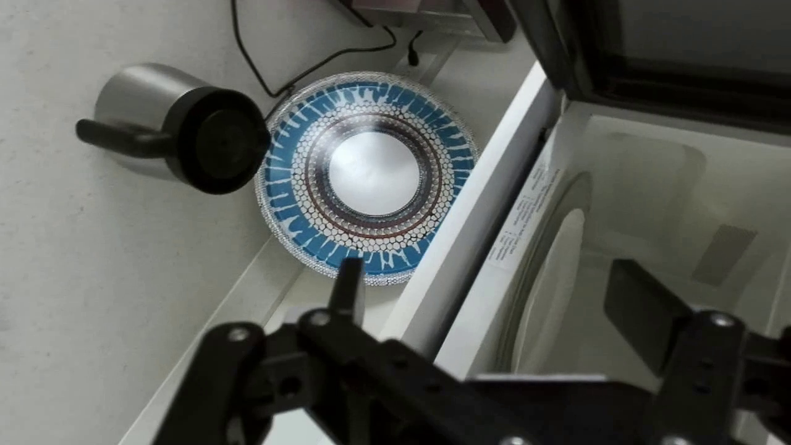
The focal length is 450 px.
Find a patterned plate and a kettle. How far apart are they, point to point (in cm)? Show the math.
Patterned plate: at (372, 156), depth ≈ 86.0 cm
Kettle: at (180, 128), depth ≈ 50.9 cm
Gap across the image ≈ 19.7 cm
Depth gap = 86.0 - 50.9 = 35.1 cm
Distance = sqrt(gap across the image^2 + depth gap^2) = sqrt(19.7^2 + 35.1^2) = 40.3 cm
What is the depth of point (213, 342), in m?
0.10
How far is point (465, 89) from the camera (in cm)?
106.1
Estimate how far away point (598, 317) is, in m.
0.67
